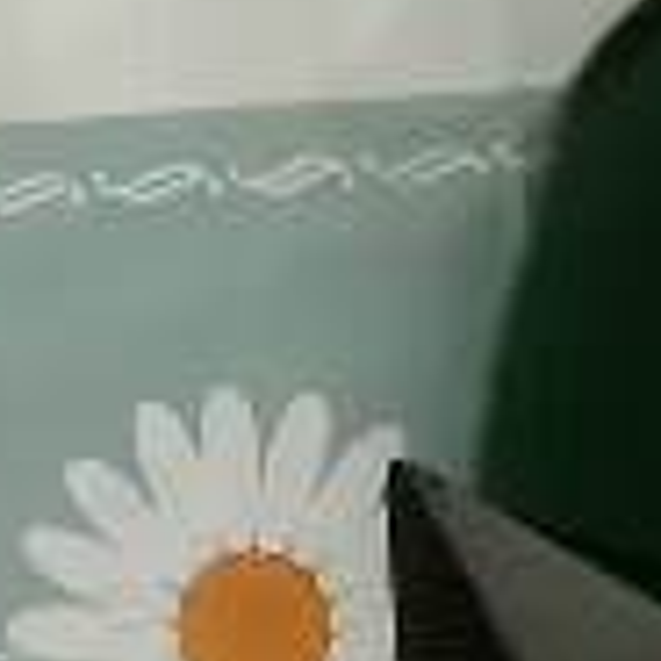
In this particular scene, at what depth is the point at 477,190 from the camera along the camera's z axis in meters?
0.452

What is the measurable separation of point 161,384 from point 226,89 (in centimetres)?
7.8

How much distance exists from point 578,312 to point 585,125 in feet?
0.165

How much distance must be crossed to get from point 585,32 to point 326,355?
11.2cm

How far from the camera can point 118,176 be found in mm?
435

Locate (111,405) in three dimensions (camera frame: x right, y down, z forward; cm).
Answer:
(-5.4, 1.9, 42.8)

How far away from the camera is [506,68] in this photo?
457 millimetres

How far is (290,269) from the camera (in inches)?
17.34

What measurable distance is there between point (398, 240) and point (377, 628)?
0.321ft

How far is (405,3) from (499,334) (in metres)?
0.090

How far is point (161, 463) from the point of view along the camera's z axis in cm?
42.8

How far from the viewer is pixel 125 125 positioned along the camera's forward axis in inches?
17.21

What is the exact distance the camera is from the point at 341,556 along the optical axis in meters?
0.433

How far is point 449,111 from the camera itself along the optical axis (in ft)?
1.487

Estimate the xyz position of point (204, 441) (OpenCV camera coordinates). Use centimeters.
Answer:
(-3.1, 2.8, 43.1)

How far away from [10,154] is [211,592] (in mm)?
121

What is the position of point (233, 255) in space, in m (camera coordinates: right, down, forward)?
(-0.025, -0.019, 0.438)

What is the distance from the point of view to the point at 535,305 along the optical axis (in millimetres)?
448
